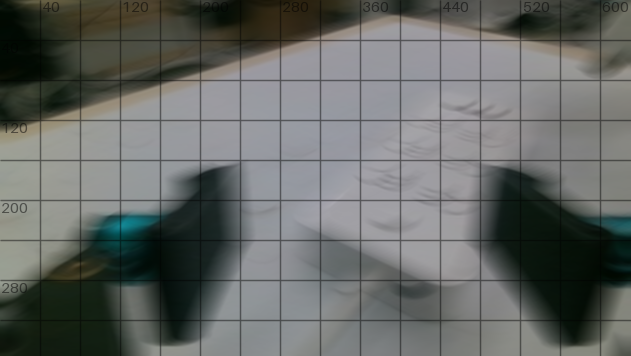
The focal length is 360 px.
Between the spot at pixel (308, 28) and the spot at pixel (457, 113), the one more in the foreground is the spot at pixel (457, 113).
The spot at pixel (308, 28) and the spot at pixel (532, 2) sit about 192.0 centimeters from each other.
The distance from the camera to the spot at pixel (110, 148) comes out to 32.6 centimeters.
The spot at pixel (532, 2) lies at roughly 295.9 centimeters from the camera.
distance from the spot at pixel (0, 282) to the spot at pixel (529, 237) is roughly 26.9 centimeters
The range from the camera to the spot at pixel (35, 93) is 205.8 centimeters.
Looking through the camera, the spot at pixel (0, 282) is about 21.1 centimeters away.
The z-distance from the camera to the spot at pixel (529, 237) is 8.5 centimeters.
